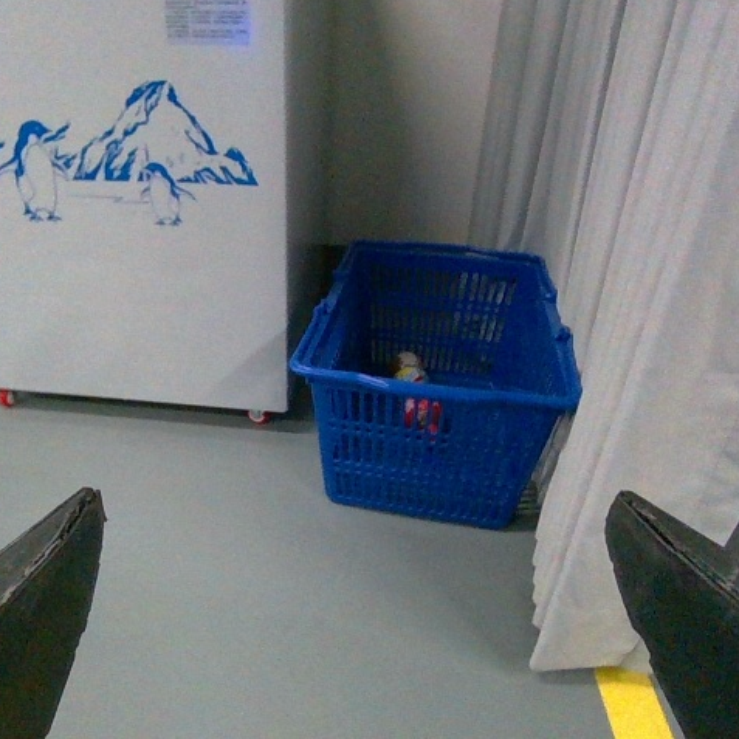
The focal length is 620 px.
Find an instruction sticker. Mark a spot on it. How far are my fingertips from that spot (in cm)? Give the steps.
Where the fingertips would meet: pixel (348, 513), depth ~ 10.0 cm
Instruction sticker: pixel (197, 19), depth ~ 68.5 cm
Ahead = object depth - fingertip depth = 68.5 - 10.0 = 58.5 cm
Right of the fingertips ~ -12.2 cm
Down from the fingertips ~ -42.1 cm
Total distance = sqrt(ahead**2 + right**2 + down**2) = sqrt(58.5**2 + (-12.2)**2 + (-42.1)**2) = 73.1 cm
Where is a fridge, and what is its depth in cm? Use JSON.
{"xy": [118, 151], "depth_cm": 77.7}
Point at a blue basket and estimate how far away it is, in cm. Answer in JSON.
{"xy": [445, 448], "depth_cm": 77.7}
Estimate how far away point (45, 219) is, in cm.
84.1
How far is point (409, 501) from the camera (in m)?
0.838
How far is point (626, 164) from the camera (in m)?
0.539
